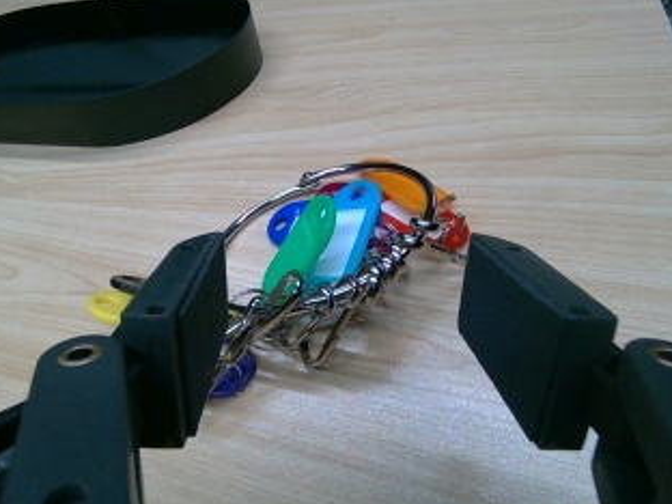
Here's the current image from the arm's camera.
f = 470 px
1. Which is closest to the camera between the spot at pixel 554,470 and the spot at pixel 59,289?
the spot at pixel 554,470
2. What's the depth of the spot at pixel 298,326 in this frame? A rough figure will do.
roughly 142 mm
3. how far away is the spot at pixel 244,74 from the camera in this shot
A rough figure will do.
roughly 276 mm
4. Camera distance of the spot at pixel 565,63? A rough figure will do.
roughly 248 mm
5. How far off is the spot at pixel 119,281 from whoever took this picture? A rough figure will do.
roughly 161 mm
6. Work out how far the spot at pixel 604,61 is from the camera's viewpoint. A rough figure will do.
roughly 244 mm
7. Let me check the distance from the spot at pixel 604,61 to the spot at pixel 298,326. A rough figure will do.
roughly 215 mm
